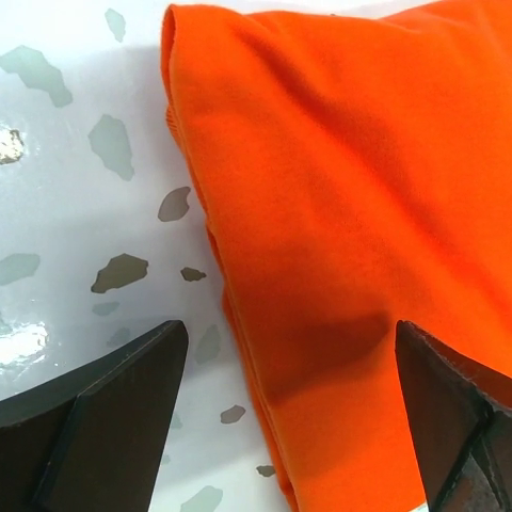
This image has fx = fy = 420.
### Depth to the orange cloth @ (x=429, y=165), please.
14.4 cm or so.

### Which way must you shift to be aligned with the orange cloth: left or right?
Right, I think.

